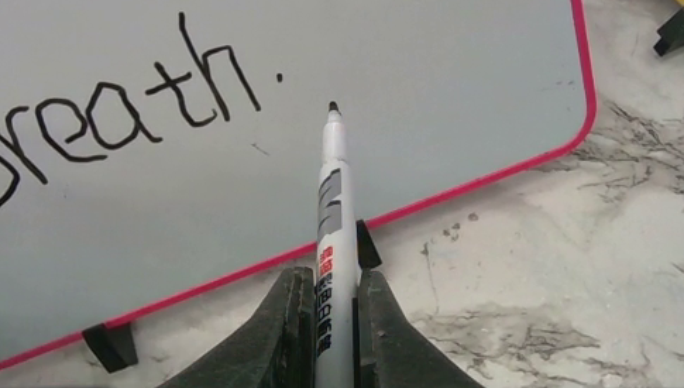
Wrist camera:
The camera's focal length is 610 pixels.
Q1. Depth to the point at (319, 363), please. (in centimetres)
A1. 11.7

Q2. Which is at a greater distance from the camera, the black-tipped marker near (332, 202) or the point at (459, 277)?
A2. point at (459, 277)

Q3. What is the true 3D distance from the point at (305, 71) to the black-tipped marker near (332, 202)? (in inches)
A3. 6.2

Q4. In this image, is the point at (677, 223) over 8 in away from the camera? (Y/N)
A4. Y

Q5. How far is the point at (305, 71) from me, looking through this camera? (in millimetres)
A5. 310

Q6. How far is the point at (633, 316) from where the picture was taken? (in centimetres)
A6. 33.3

